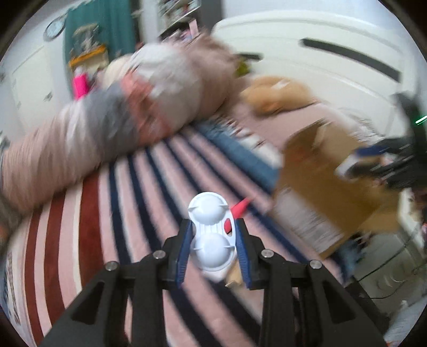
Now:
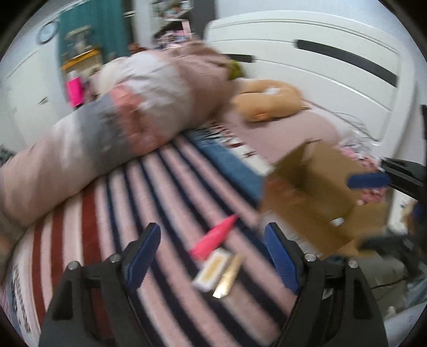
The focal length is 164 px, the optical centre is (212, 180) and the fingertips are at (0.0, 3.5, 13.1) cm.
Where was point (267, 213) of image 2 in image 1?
[282, 196]
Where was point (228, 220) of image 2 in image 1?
[240, 204]
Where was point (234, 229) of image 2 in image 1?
[247, 213]
